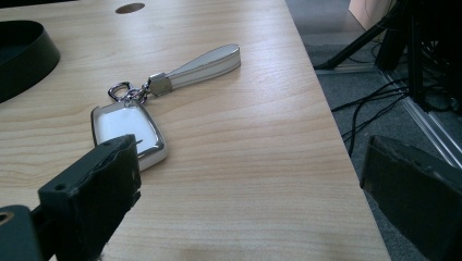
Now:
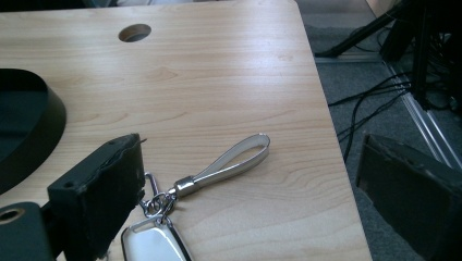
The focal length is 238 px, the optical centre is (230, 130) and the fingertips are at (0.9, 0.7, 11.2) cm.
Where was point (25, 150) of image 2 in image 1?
[15, 66]
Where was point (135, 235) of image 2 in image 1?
[105, 115]
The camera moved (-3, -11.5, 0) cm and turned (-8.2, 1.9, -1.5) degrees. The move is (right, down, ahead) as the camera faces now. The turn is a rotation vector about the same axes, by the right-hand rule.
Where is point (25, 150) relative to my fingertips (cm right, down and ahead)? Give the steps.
In image 1: (15, 66)
Lens distortion: small
Without the rotation = (15, 66) rotated by (8.2, -1.9, 1.5) degrees = (-10, 19)
Shift in y = 19 - 150 = -131 px
Pixels from centre = 19 - 130 = -111 px
Depth = (focal length · move down - pixels from centre · move ahead) / shift = (238 · (-11.5) - (-111) · 0) / (-131) = (-2737 - 0) / (-131) = -2737 / (-131) = 20.9 cm
Right of the camera ≈ -18.2 cm
Down from the camera ≈ 1.8 cm
Offset = (right, down, depth) - fingertips = (-18.2, 1.8, 20.9) - (0.9, 0.7, 11.2) = (-19.1, 1.1, 9.7) cm
Between the fingers? no
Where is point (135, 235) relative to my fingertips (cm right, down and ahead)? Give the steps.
In image 1: (105, 115)
Lens distortion: small
Without the rotation = (105, 115) rotated by (8.2, -1.9, 1.5) degrees = (93, 76)
Shift in y = 76 - 235 = -159 px
Pixels from centre = 76 - 130 = -54 px
Depth = (focal length · move down - pixels from centre · move ahead) / shift = (238 · (-11.5) - (-54) · 0) / (-159) = (-2737 - 0) / (-159) = -2737 / (-159) = 17.2 cm
Right of the camera = (x - centre x) · depth / focal length = (135 - 230) · 17.2 / 238 = -6.9 cm
Down from the camera = (y - centre y) · depth / focal length = (235 - 130) · 17.2 / 238 = 7.6 cm
Offset = (right, down, depth) - fingertips = (-6.9, 7.6, 17.2) - (0.9, 0.7, 11.2) = (-7.8, 6.9, 6.0) cm
Between the fingers? no
